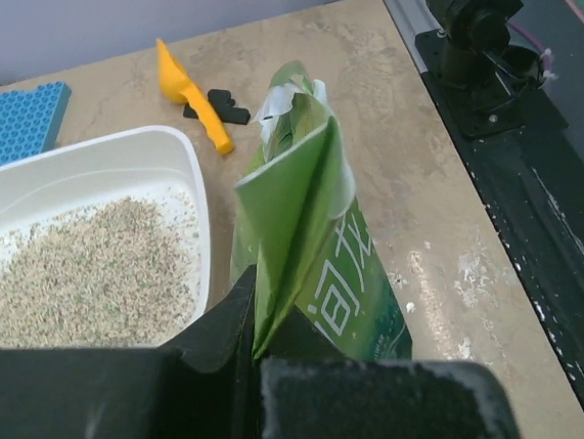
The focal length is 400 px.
Input: Depth estimate for point (x=511, y=258), please.
Output: ~15.5 in.
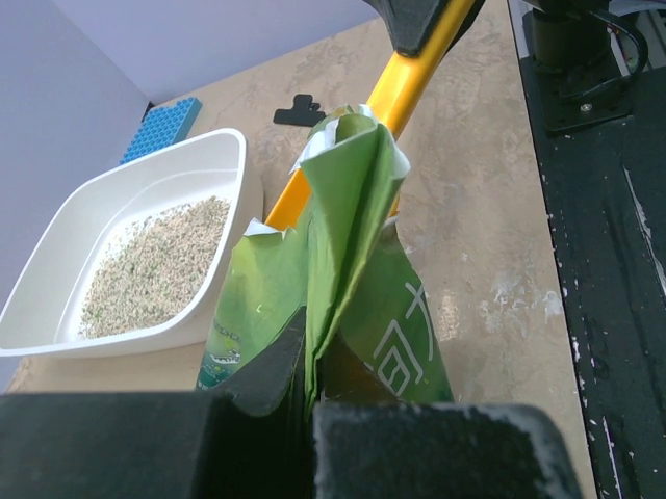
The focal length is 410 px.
Input: Depth estimate for point (x=461, y=248), please.
Output: ~14.4 in.
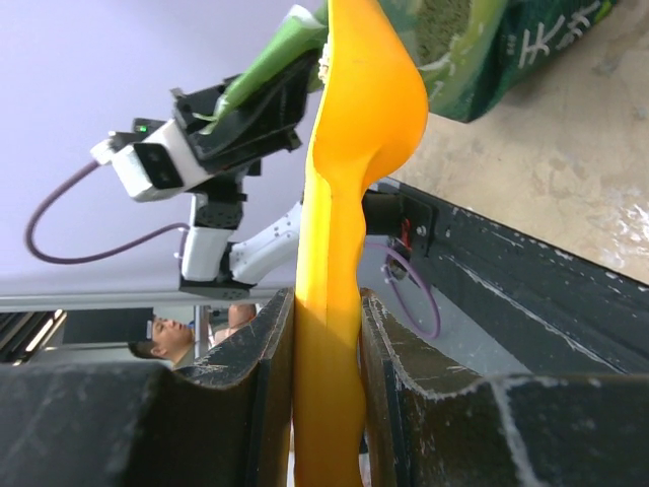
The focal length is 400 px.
Input: Depth estimate for point (x=70, y=206), please.
Output: ~29.6 in.
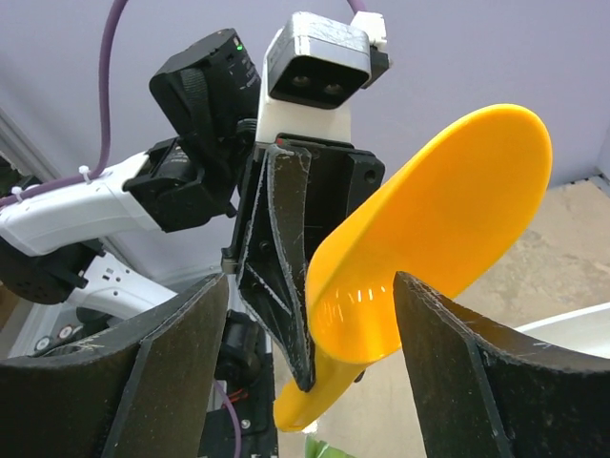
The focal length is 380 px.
Input: Depth estimate for point (x=549, y=342), please.
Output: ~20.9 in.
